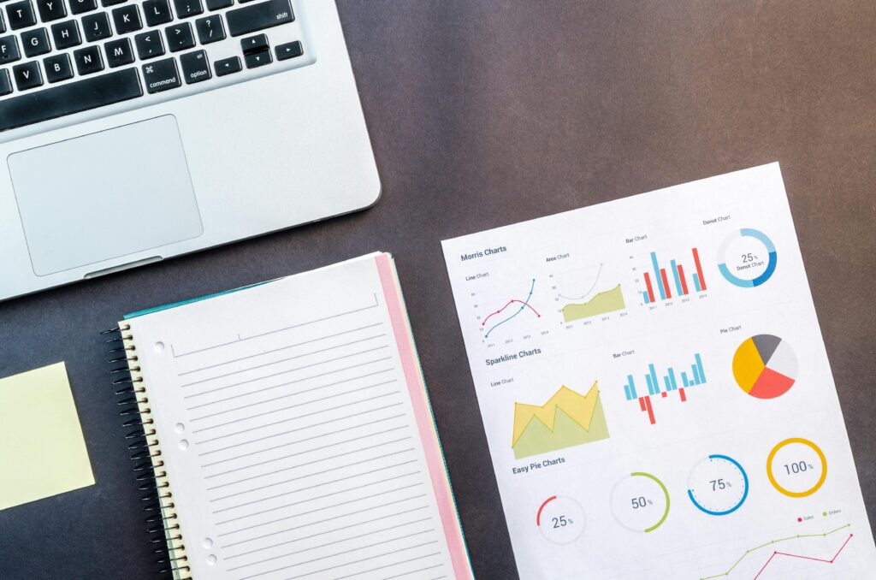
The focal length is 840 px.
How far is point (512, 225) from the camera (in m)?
0.514
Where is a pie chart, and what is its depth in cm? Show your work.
Pixel: (765, 366)
Opposite edges: (739, 347), (791, 386)
Size in pixels = √((791 - 739)² + (386 - 347)²) = 65 px
True size ≈ 3.9 cm
Distance = focal length · true size / size in pixels = 840 · 3.9 / 65 = 50.4 cm
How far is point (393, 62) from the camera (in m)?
0.516
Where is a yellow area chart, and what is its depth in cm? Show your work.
Pixel: (559, 423)
Opposite edges: (512, 437), (602, 408)
Size in pixels = √((602 - 512)² + (437 - 408)²) = 95 px
True size ≈ 5.7 cm
Distance = focal length · true size / size in pixels = 840 · 5.7 / 95 = 50.4 cm
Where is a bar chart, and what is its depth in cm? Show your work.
Pixel: (665, 385)
Opposite edges: (626, 399), (703, 369)
Size in pixels = √((703 - 626)² + (399 - 369)²) = 83 px
True size ≈ 5.0 cm
Distance = focal length · true size / size in pixels = 840 · 5.0 / 83 = 50.6 cm
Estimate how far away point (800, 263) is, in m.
0.513
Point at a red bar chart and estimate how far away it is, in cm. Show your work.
Pixel: (671, 279)
Opposite edges: (642, 291), (701, 269)
Size in pixels = √((701 - 642)² + (291 - 269)²) = 63 px
True size ≈ 3.9 cm
Distance = focal length · true size / size in pixels = 840 · 3.9 / 63 = 52.0 cm
